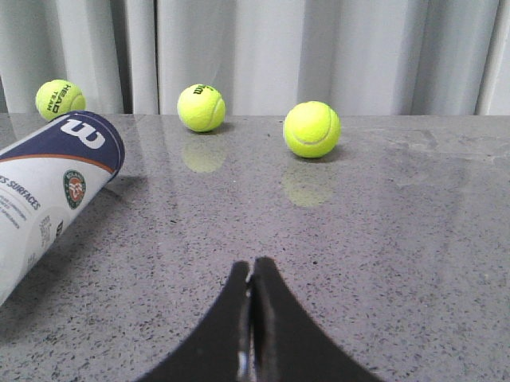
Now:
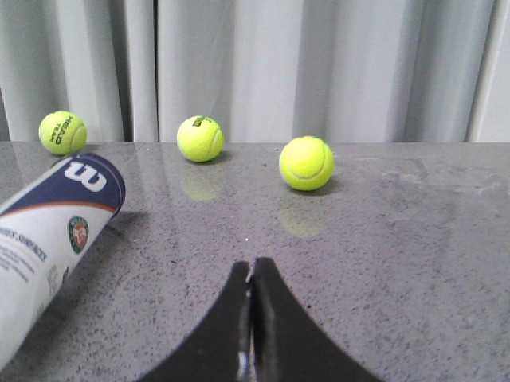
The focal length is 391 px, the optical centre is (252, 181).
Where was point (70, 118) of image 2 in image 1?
[68, 86]
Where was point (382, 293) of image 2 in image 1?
[392, 250]
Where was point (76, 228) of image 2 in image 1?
[72, 182]
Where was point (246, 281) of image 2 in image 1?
on the gripper
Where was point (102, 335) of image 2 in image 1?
[96, 287]
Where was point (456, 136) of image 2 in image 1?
[465, 110]
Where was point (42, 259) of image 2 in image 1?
[35, 208]
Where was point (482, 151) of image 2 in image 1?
[493, 124]
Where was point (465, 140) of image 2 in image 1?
[475, 113]
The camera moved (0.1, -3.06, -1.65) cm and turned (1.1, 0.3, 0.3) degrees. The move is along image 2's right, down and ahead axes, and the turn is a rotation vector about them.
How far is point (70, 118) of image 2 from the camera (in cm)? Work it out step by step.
Same point in image 1: (68, 86)
Lens distortion: small
Without the rotation = (68, 86) rotated by (-1.1, -0.3, -0.3) degrees = (66, 95)
Parallax in y = 95 - 118 = -23 px
Pixels from centre = 95 - 181 = -86 px
Depth = (focal length · move down - pixels from centre · move ahead) / parallax = (391 · (-3.06) - (-86) · (-1.65)) / (-23) = (-1196.46 - 141.9) / (-23) = -1338.36 / (-23) = 58.2 cm
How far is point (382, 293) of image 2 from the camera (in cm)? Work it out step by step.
Same point in image 1: (392, 250)
Lens distortion: small
Without the rotation = (392, 250) rotated by (-1.1, -0.3, -0.3) degrees = (391, 257)
Parallax in y = 257 - 293 = -36 px
Pixels from centre = 257 - 181 = 76 px
Depth = (focal length · move down - pixels from centre · move ahead) / parallax = (391 · (-3.06) - 76 · (-1.65)) / (-36) = (-1196.46 - (-125.4)) / (-36) = -1071.06 / (-36) = 29.8 cm
